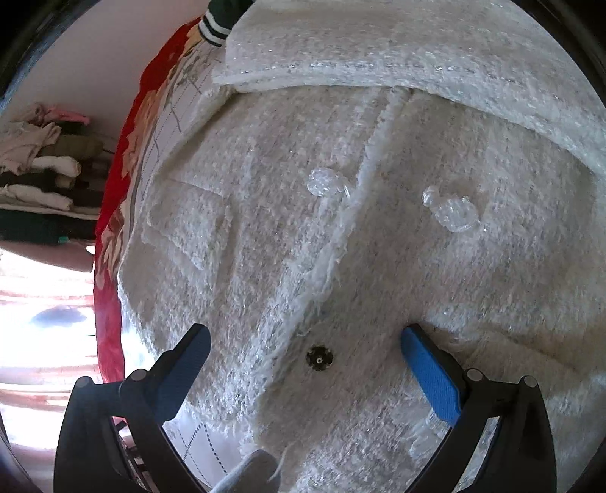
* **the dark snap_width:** 14 millimetres.
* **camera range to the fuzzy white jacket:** 105 millimetres.
